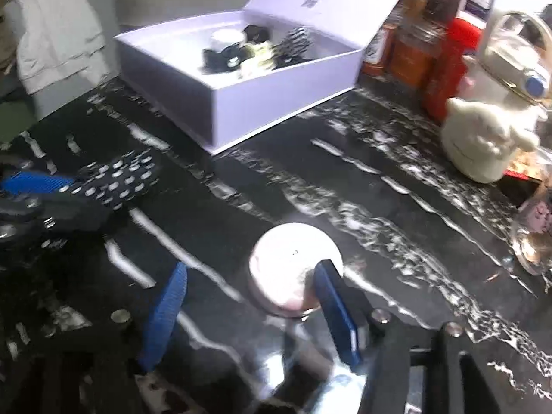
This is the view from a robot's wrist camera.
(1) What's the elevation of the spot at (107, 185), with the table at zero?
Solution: Relative to the table, the height of the spot at (107, 185) is 0.040 m.
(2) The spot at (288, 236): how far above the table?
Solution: Relative to the table, the height of the spot at (288, 236) is 0.025 m.
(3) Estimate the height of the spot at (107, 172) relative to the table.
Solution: Relative to the table, the height of the spot at (107, 172) is 0.042 m.
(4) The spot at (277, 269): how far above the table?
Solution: Relative to the table, the height of the spot at (277, 269) is 0.023 m.
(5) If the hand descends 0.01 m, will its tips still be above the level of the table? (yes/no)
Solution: Yes.
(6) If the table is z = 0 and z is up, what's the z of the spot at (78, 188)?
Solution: Relative to the table, the height of the spot at (78, 188) is 0.043 m.
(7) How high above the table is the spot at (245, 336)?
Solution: The spot at (245, 336) is 0.000 m above the table.
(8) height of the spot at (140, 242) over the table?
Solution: The spot at (140, 242) is 0.000 m above the table.
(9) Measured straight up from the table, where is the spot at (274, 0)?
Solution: The spot at (274, 0) is 0.085 m above the table.
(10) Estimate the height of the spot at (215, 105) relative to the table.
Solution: Measured up from the table, the spot at (215, 105) is at 0.046 m.
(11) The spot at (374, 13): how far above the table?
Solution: Measured up from the table, the spot at (374, 13) is at 0.107 m.
